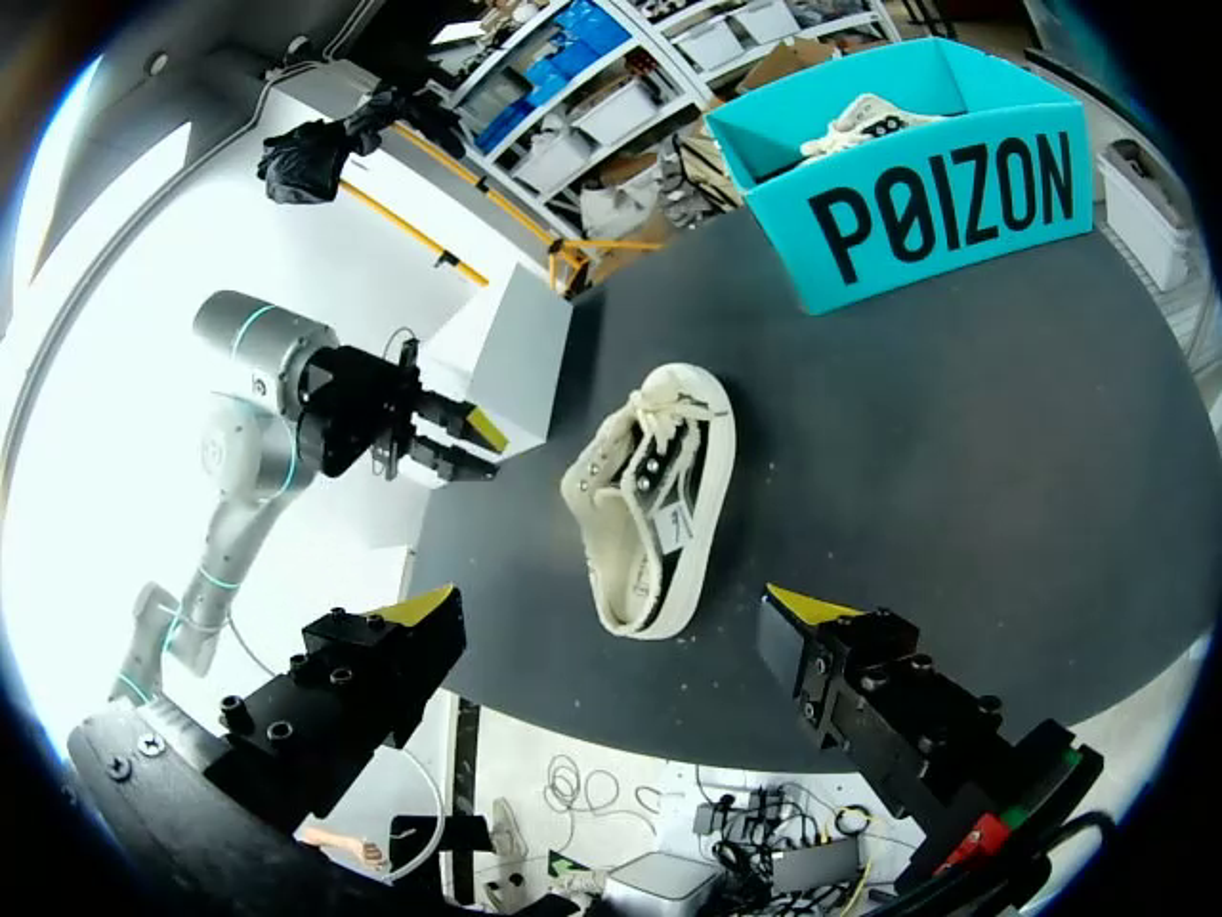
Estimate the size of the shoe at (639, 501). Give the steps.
Physical span ≈ 24.5 cm
Edges: (606, 629), (676, 363)
Span in the image = √((676 - 606)² + (629 - 363)²) = 275 px
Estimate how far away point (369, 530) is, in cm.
142.0
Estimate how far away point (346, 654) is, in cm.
6.0
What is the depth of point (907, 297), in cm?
28.4
